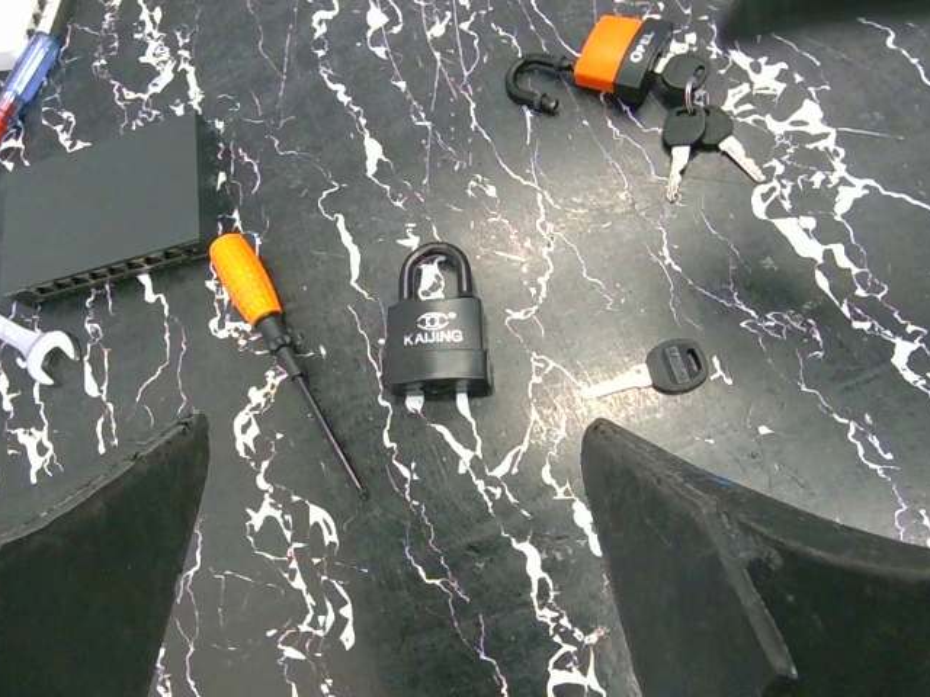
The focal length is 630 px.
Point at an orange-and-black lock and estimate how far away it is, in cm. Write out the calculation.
Location: (612, 55)
Edge pixels: (508, 70), (660, 56)
Apparent span = sqrt((660 - 508)**2 + (70 - 56)**2) = 153 px
True span ~ 8.8 cm
Distance from the camera = focal length * true span / apparent span = 630 * 8.8 / 153 = 36.2 cm
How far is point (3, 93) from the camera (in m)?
0.494
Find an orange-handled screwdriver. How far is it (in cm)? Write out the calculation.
Location: (256, 298)
Edge pixels: (221, 235), (363, 495)
Apparent span = sqrt((363 - 221)**2 + (495 - 235)**2) = 296 px
True span ~ 18.1 cm
Distance from the camera = focal length * true span / apparent span = 630 * 18.1 / 296 = 38.5 cm
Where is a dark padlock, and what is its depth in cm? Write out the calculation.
Location: (435, 337)
Edge pixels: (387, 318), (484, 318)
Apparent span = 484 - 387 = 97 px
True span ~ 5.3 cm
Distance from the camera = focal length * true span / apparent span = 630 * 5.3 / 97 = 34.4 cm
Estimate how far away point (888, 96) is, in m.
0.328
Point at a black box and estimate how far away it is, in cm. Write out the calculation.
Location: (100, 204)
Edge pixels: (3, 238), (222, 177)
Apparent span = sqrt((222 - 3)**2 + (238 - 177)**2) = 227 px
True span ~ 16.3 cm
Distance from the camera = focal length * true span / apparent span = 630 * 16.3 / 227 = 45.2 cm
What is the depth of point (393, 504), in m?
0.342
